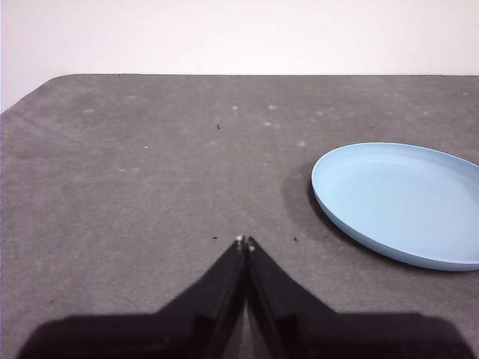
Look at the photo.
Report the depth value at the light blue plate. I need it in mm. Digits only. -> 350
